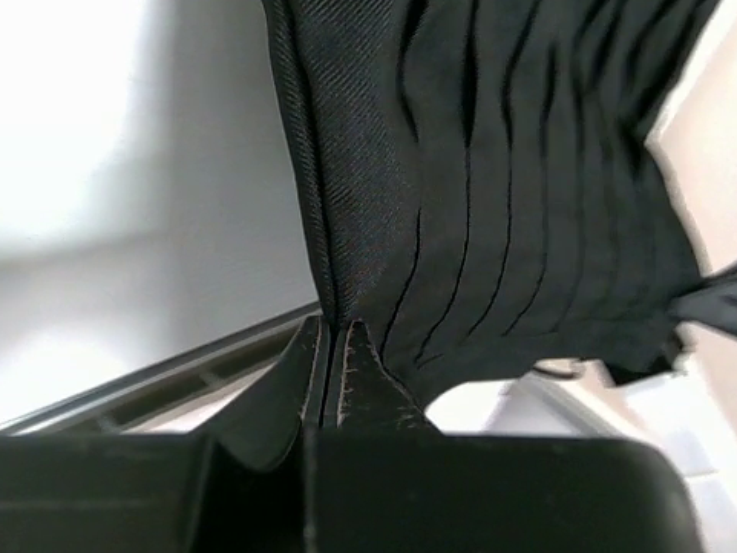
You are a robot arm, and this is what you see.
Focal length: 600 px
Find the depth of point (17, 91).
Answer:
0.131 m.
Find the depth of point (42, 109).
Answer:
0.137 m.
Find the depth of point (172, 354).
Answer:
0.235 m.
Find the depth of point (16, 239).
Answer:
0.153 m.
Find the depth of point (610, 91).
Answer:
0.365 m.
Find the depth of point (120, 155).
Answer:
0.161 m.
